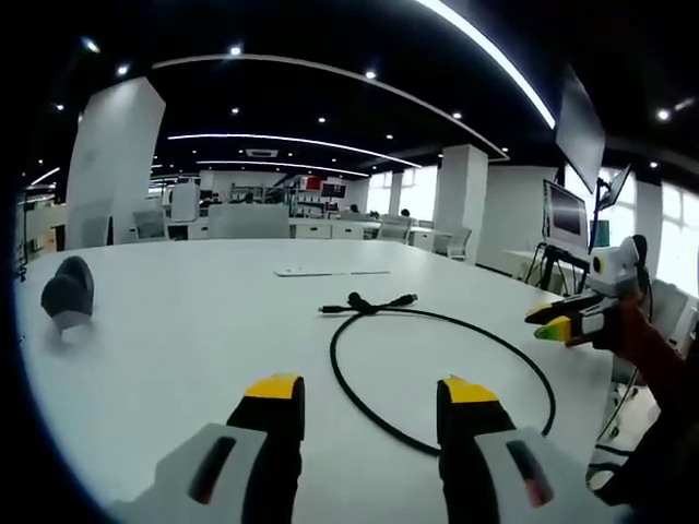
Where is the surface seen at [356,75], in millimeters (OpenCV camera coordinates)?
(-97, -2301, 2029)

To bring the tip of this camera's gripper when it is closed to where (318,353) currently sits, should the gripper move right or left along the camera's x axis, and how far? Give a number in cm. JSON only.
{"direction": "left", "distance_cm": 4.9}

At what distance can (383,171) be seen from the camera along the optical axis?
6.25 meters

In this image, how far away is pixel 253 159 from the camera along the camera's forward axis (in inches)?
212.50

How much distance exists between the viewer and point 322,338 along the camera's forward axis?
27.3 cm

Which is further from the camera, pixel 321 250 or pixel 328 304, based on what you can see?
pixel 321 250

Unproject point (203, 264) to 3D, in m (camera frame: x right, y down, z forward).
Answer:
(-0.427, -0.010, 0.502)

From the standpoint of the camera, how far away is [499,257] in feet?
15.36

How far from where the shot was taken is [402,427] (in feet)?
0.49

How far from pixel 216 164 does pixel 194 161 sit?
30.00 inches

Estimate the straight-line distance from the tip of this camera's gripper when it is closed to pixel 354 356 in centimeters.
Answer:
13.1

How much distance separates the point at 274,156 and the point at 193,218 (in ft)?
15.17

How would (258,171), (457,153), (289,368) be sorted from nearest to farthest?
(289,368) < (457,153) < (258,171)

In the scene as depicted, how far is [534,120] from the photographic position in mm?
2213

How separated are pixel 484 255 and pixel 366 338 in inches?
220.73

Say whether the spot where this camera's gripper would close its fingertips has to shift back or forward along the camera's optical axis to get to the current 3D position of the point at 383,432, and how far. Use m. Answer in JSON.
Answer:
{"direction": "forward", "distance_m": 0.020}

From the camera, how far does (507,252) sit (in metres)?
2.05

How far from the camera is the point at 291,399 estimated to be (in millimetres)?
80

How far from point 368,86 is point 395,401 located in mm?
3553

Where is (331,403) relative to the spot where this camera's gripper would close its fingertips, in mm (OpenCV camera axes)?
(-26, 65, 47)

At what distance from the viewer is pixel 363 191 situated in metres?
6.12

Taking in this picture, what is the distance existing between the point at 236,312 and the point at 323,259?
1.358 feet

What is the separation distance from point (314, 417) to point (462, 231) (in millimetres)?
3806

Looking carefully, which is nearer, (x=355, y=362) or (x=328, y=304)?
(x=355, y=362)

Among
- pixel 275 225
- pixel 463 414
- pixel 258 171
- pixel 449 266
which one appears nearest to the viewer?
pixel 463 414

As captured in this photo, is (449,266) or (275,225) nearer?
(449,266)

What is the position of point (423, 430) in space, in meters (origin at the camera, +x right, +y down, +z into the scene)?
(0.047, 0.130, 0.146)
